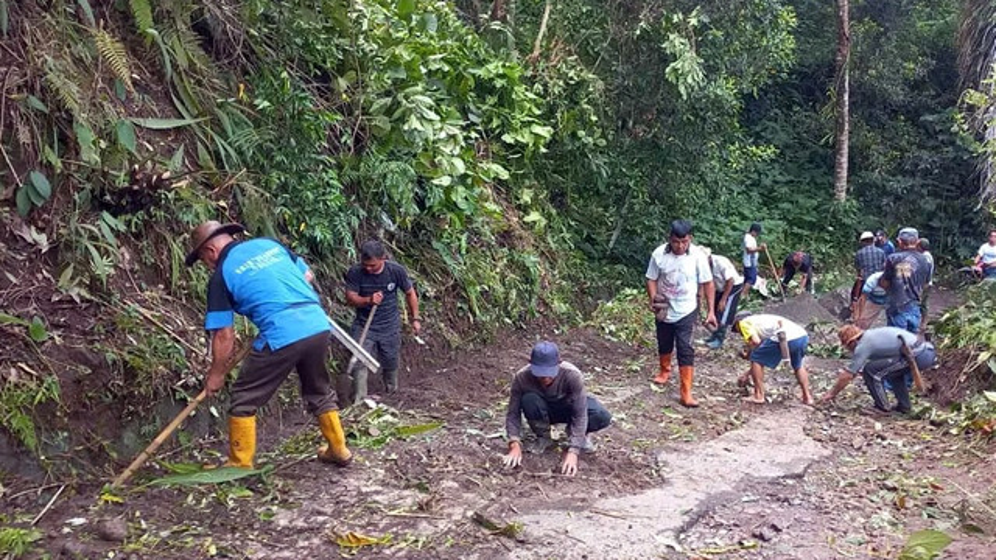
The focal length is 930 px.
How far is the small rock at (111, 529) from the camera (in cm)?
494.5
